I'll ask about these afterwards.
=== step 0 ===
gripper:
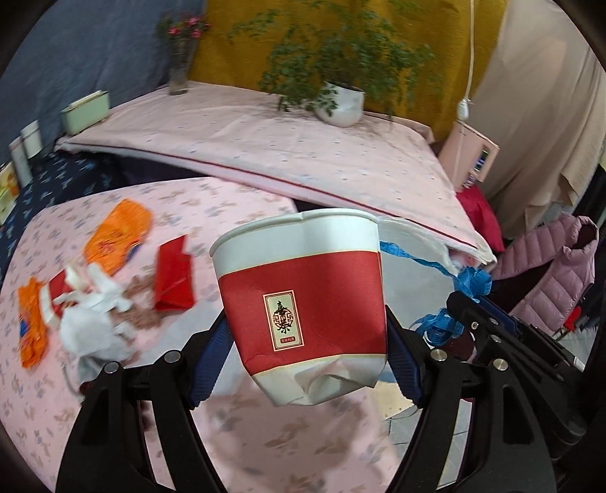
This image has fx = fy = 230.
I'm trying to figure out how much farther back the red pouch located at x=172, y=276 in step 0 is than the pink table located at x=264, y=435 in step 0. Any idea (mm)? 44
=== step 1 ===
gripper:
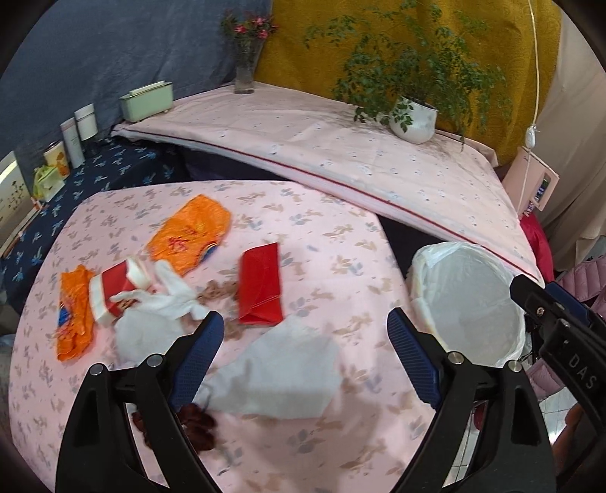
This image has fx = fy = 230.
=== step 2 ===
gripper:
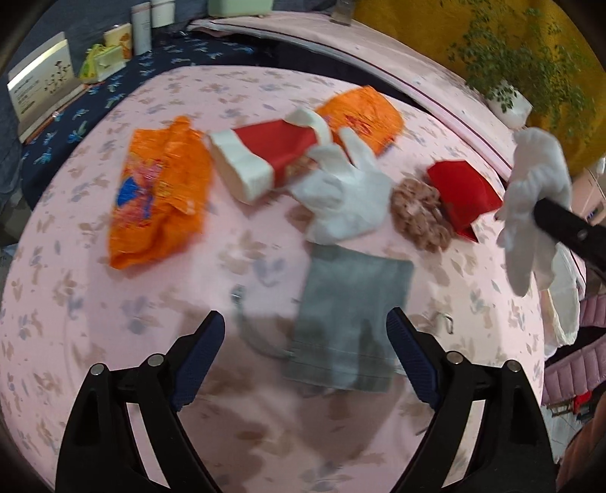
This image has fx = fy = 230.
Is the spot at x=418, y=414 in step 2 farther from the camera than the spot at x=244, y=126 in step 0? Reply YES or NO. NO
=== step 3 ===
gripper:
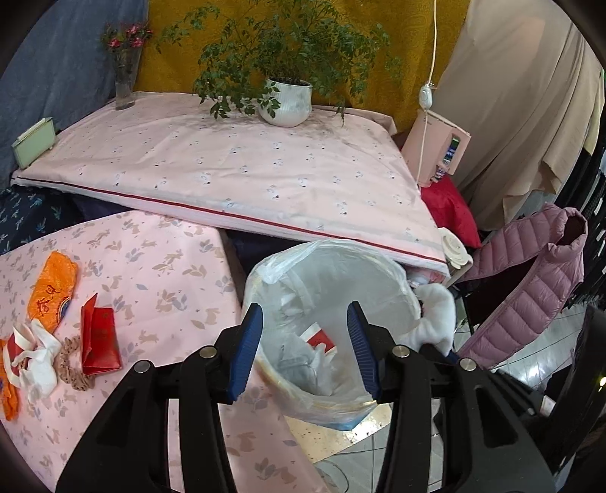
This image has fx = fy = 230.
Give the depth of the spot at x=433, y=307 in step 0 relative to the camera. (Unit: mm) 385
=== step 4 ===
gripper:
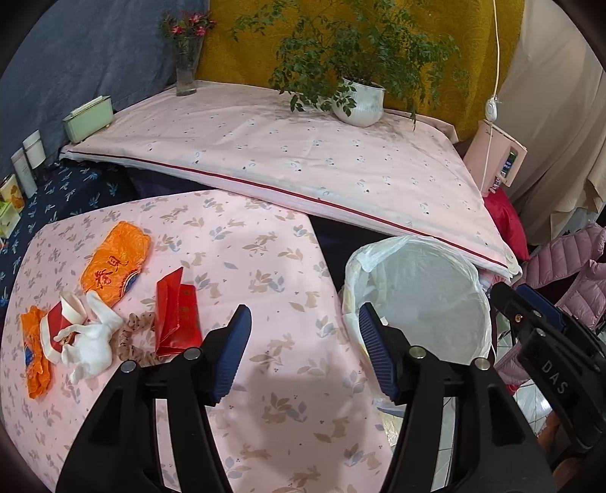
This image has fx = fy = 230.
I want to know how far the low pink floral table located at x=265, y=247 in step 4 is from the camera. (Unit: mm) 328
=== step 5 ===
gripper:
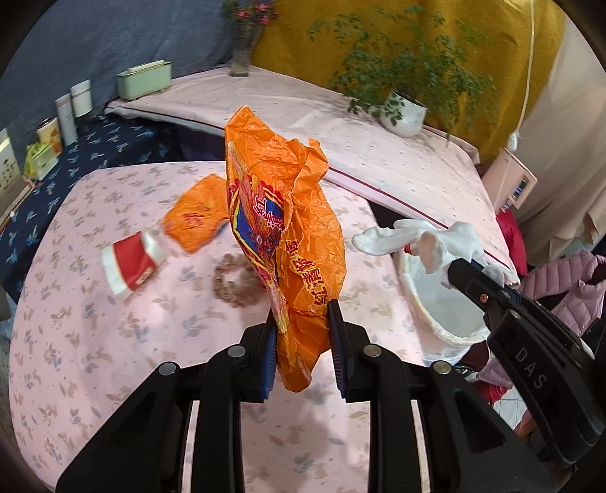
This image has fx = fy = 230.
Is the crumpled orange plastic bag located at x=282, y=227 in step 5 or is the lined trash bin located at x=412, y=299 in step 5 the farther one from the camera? lined trash bin
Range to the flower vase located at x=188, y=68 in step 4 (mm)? 699
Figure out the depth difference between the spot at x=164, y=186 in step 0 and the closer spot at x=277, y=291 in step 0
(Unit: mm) 285
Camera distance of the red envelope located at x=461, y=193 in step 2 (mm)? 181
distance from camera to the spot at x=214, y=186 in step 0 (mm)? 417
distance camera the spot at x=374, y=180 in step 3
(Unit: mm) 520
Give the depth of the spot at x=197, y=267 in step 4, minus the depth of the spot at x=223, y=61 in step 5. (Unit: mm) -605
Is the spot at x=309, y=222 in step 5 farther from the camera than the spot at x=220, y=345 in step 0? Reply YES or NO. YES
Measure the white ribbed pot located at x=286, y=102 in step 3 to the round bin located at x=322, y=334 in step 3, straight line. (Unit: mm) 596
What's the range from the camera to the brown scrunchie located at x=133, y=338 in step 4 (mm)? 211
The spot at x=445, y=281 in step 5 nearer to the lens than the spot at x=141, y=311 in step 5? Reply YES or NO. YES
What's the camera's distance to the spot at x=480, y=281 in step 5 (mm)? 107
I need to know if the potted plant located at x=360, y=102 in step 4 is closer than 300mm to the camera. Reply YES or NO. NO
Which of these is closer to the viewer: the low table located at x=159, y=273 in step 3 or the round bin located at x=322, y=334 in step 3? low table
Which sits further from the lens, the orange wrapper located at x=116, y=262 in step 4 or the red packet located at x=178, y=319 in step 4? orange wrapper
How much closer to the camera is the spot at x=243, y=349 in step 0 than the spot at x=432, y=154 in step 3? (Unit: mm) 515
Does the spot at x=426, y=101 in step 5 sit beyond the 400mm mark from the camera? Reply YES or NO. YES
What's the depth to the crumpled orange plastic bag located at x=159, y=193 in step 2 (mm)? 137
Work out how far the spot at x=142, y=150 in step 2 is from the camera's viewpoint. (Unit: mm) 172
